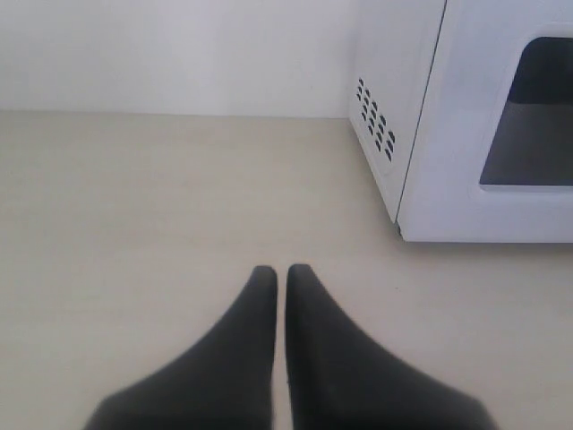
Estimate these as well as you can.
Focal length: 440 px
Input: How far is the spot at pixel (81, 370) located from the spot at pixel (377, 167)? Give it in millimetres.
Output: 326 mm
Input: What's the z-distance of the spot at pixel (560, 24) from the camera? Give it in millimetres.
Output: 289 mm
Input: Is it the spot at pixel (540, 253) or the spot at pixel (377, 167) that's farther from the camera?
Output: The spot at pixel (377, 167)
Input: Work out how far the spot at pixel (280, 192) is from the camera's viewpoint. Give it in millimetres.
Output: 482 mm
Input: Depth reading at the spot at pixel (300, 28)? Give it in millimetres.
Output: 560 mm
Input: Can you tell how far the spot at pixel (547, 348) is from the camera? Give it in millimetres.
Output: 321 mm
